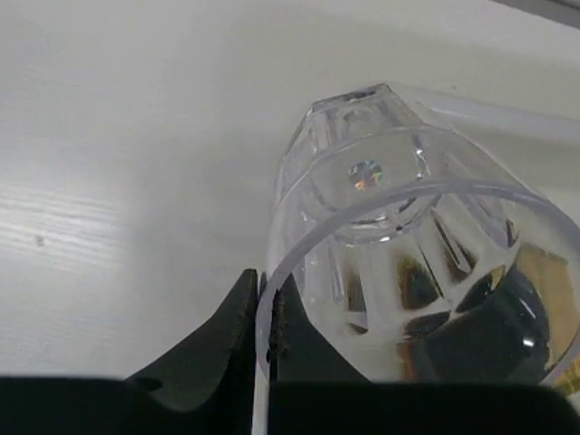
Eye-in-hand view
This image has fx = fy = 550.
Quick one: depth of the spot at pixel x=174, y=14, in cm?
42.8 centimetres
Let me know the depth of the spot at pixel x=350, y=46. (in cm)
46.6 centimetres
Quick one: the spot at pixel x=233, y=359 or the spot at pixel x=145, y=229, which is farther out from the camera?
the spot at pixel x=145, y=229
Roughly how far is the spot at pixel x=233, y=359 from the spot at pixel x=174, y=14 in the actual scene, in cm?
39.5 centimetres
what depth is the spot at pixel x=94, y=38 at
(in cm)
41.3 centimetres
